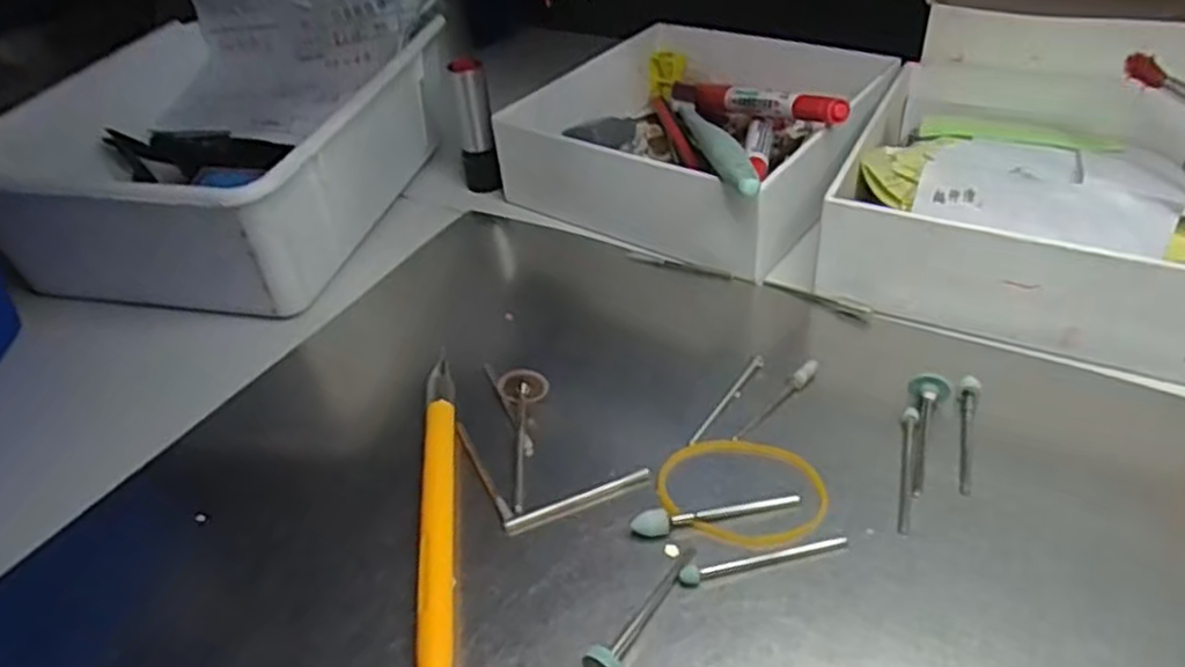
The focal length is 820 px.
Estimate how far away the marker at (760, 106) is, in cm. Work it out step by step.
Edges: (670, 93), (849, 112)
Physical size across the line of sight ≈ 8.1 cm
Apparent size = sqrt((849 - 670)^2 + (112 - 93)^2) = 180 px
Depth = focal length * physical size / apparent size = 820 * 8.1 / 180 = 36.9 cm
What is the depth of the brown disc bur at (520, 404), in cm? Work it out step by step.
Edges: (505, 372), (522, 512)
Physical size across the line of sight ≈ 4.3 cm
Apparent size = sqrt((522 - 505)^2 + (512 - 372)^2) = 141 px
Depth = focal length * physical size / apparent size = 820 * 4.3 / 141 = 25.0 cm
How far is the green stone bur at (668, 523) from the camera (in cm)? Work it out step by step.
Edges: (630, 522), (796, 505)
Physical size across the line of sight ≈ 4.5 cm
Apparent size = sqrt((796 - 630)^2 + (522 - 505)^2) = 167 px
Depth = focal length * physical size / apparent size = 820 * 4.5 / 167 = 22.1 cm
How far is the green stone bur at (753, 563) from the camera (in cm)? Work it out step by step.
Edges: (677, 580), (845, 536)
Physical size across the line of sight ≈ 4.5 cm
Apparent size = sqrt((845 - 677)^2 + (580 - 536)^2) = 174 px
Depth = focal length * physical size / apparent size = 820 * 4.5 / 174 = 21.2 cm
